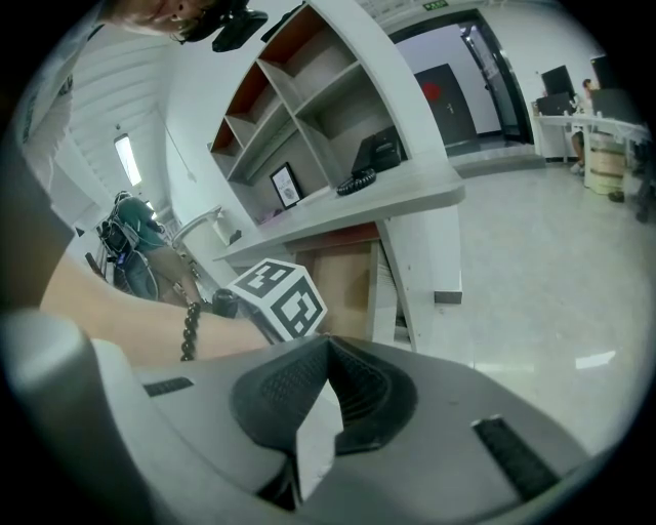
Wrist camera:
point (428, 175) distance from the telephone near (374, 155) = 24.2 cm.
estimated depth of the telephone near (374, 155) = 31.5 cm.
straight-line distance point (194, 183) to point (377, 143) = 196.0 cm.
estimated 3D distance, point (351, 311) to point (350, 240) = 13.0 cm.
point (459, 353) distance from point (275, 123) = 120.0 cm.
